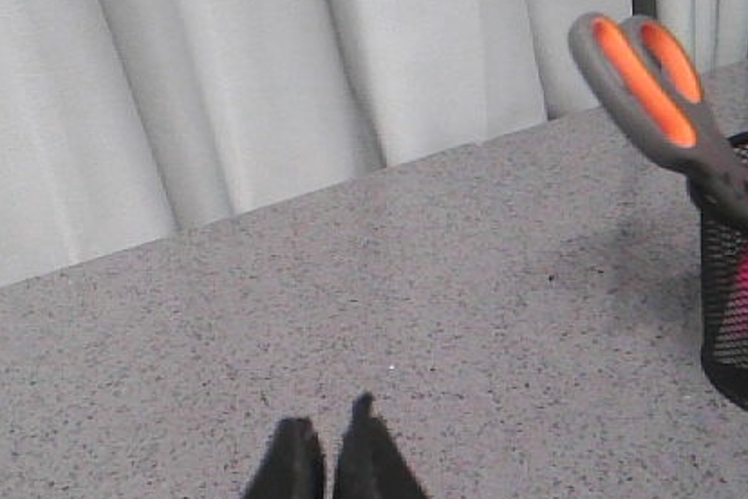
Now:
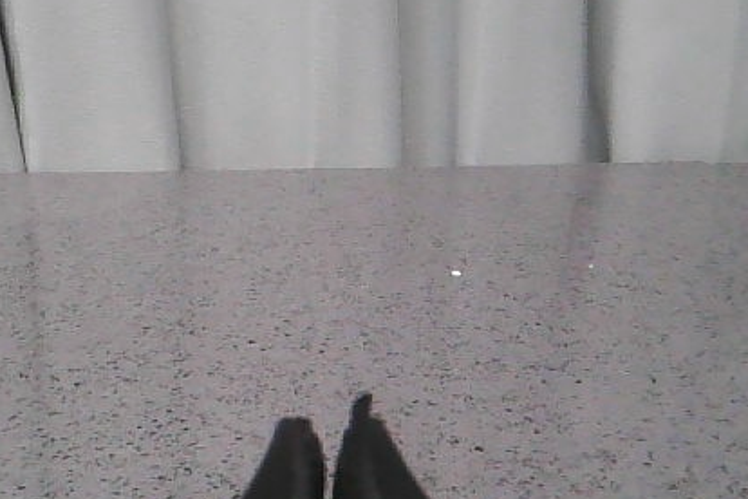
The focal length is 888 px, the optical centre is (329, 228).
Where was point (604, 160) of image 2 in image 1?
[380, 164]
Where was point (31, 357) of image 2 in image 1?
out of view
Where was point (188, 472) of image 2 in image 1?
out of view
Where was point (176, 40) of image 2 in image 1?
out of view
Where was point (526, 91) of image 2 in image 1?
[285, 119]
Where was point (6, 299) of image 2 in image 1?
out of view
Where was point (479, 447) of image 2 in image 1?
out of view
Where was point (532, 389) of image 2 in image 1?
out of view
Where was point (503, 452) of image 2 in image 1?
out of view
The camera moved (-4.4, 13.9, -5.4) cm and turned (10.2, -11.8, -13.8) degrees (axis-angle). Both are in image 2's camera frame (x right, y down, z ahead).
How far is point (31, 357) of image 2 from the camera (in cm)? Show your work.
Same point in image 1: out of view, so can't triangulate
Depth: about 36.7 cm
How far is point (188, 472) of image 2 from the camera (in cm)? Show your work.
Same point in image 1: out of view, so can't triangulate
Depth: about 29.0 cm
